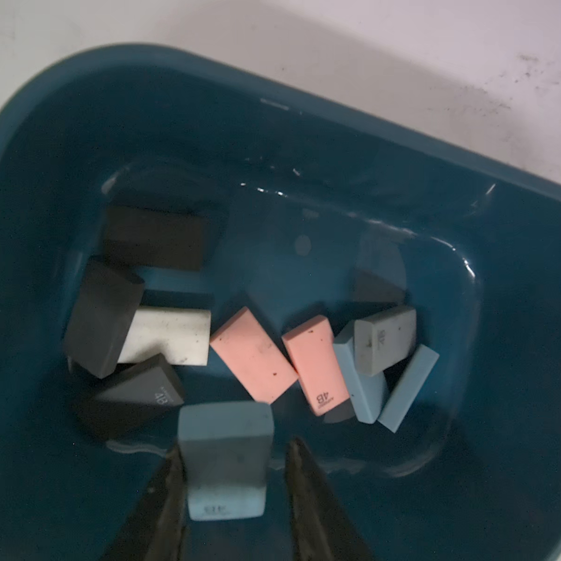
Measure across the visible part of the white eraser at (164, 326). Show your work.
Real size ≈ 2.1 cm
Opposite edges: (163, 355), (166, 307)
Size in the image = √((166 - 163)² + (355 - 307)²) = 48 px
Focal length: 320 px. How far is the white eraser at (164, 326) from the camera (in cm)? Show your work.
Depth = focal length × real size / size in the image = 320 × 2.1 / 48 = 14.0 cm
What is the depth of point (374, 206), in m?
0.16
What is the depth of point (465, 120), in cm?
18.0
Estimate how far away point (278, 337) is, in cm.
16.8
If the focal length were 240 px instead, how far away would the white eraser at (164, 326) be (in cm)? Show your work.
Depth = focal length × real size / size in the image = 240 × 2.1 / 48 = 10.5 cm
